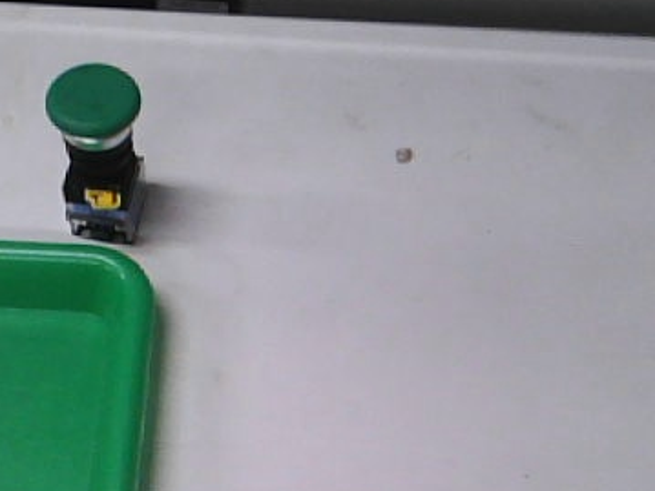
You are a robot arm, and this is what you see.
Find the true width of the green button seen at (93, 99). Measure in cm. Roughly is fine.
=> 4
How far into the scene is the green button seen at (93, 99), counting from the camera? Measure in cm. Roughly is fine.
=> 35
